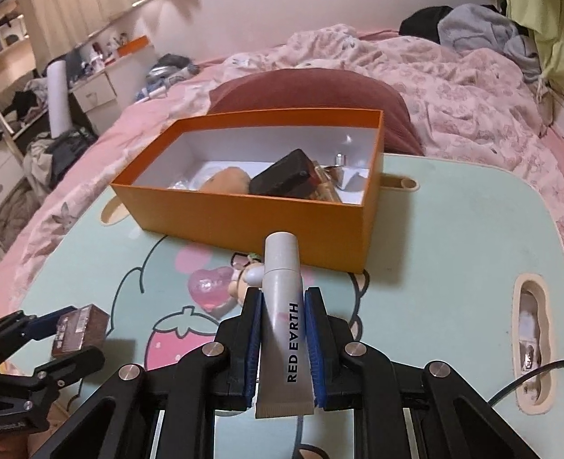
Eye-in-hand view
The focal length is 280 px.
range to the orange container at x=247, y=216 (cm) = 18.3
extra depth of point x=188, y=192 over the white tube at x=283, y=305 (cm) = 7.8
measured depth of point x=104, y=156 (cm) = 88.4
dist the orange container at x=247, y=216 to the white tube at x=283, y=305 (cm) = 8.6
